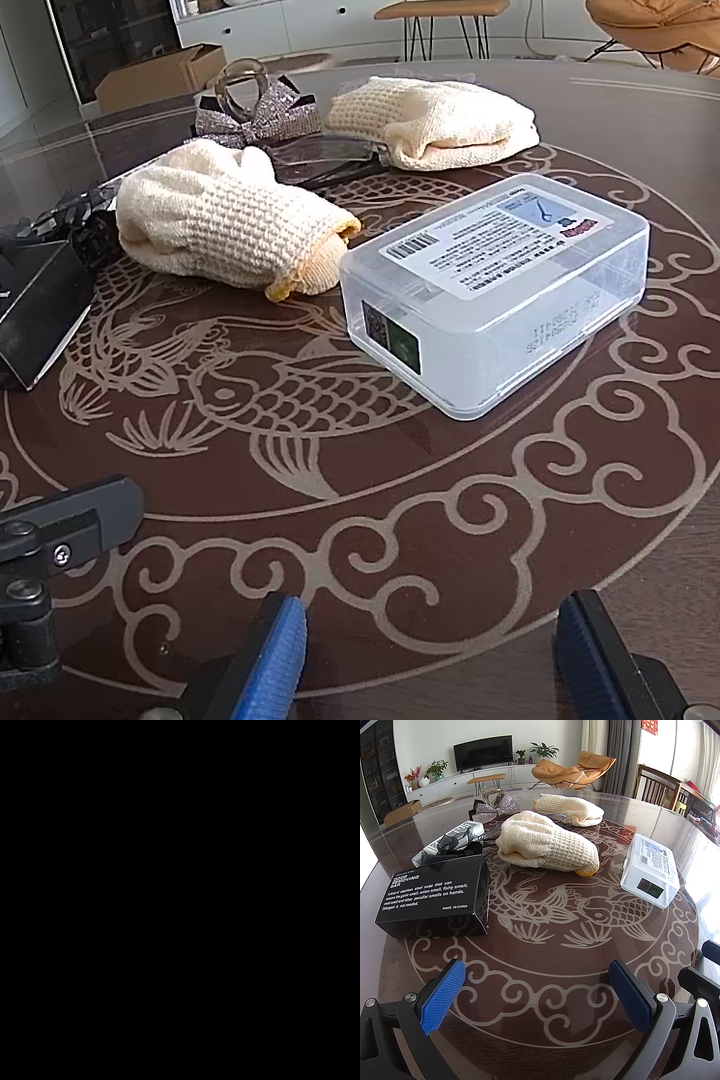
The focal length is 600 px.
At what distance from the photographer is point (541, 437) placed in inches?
6.33

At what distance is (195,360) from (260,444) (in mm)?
56

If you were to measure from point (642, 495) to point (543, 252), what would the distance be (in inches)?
3.10

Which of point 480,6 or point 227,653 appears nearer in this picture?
point 227,653

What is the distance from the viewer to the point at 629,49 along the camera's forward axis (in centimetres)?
185.0

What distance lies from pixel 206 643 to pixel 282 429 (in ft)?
0.230

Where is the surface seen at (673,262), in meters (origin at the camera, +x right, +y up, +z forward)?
(0.124, 0.043, 0.217)

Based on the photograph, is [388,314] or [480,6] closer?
[388,314]

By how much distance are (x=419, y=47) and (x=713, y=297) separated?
2.593m

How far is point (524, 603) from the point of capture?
0.412 feet

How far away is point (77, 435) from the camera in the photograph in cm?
19.9

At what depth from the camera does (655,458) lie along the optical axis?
14.9 cm

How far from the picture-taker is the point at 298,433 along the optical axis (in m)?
0.178

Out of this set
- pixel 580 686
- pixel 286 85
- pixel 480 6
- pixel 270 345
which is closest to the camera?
pixel 580 686

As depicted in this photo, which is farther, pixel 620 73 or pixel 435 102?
pixel 620 73

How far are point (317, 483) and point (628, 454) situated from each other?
0.087 m

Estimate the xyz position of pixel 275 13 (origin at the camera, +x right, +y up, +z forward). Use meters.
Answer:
(-0.448, 1.720, 2.571)

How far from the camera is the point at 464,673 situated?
0.380ft

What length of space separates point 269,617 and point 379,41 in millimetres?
2902

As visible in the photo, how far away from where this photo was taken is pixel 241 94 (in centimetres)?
37.8

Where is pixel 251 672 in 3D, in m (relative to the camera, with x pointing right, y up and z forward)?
(-0.019, -0.049, 0.086)

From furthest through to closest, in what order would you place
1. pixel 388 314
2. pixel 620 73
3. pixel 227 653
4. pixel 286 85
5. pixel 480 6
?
pixel 480 6
pixel 620 73
pixel 286 85
pixel 388 314
pixel 227 653

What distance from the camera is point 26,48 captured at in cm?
339.7
